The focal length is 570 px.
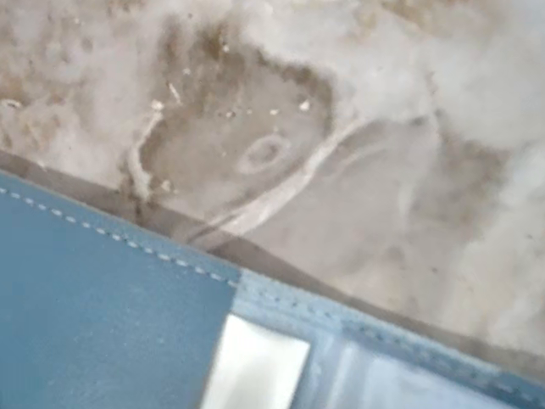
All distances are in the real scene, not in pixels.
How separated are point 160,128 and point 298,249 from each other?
0.032 m

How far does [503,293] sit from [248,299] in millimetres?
42

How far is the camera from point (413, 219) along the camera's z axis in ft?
0.326

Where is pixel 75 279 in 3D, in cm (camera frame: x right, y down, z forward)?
(-3.5, 1.2, 9.6)

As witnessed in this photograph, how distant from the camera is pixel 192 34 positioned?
105 millimetres

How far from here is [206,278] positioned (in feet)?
0.308

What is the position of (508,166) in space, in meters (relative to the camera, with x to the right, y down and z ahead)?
(0.038, -0.005, 0.099)

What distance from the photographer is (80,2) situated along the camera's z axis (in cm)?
10.6

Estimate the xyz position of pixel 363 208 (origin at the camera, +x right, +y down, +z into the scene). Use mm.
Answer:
(15, 1, 100)

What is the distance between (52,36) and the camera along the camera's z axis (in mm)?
106

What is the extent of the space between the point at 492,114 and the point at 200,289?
0.055m

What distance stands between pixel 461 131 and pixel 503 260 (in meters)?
0.021

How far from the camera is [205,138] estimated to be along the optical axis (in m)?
0.103

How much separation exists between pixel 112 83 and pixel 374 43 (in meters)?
0.047

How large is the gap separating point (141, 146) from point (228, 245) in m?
0.023

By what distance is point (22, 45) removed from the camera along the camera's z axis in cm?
10.6

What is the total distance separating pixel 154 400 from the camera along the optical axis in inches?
3.63

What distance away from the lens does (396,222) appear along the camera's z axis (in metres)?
0.100
